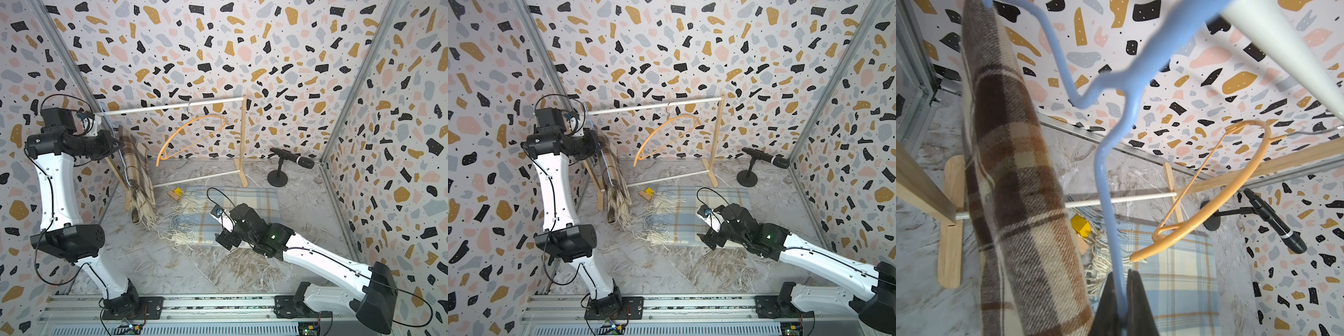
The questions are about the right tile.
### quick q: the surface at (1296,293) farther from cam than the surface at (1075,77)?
Yes

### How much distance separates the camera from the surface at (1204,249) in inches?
25.2 inches

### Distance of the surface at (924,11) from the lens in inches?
12.3 inches

